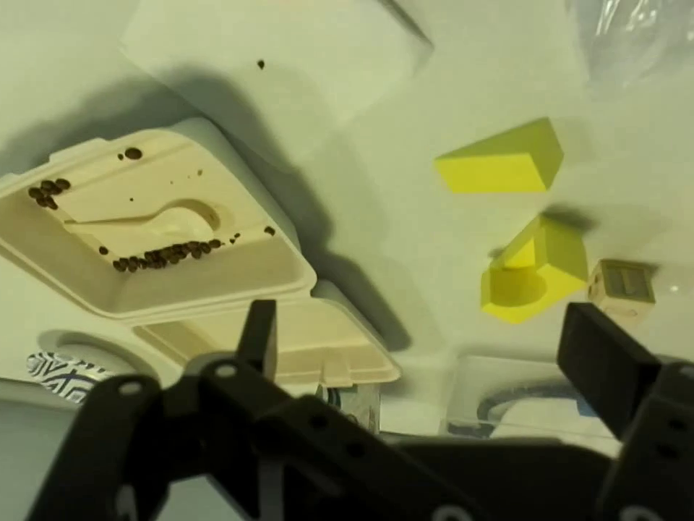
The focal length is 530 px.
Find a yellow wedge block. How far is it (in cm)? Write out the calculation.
Pixel: (507, 163)
Endpoints: (450, 189), (561, 147)
Size in the image = sqrt((561 - 450)**2 + (189 - 147)**2) = 119 px
Actual size ~ 6.4 cm
Depth = focal length * actual size / size in the image = 530 * 6.4 / 119 = 28.5 cm
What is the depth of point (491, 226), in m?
0.35
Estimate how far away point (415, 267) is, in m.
0.40
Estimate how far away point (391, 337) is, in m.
0.48
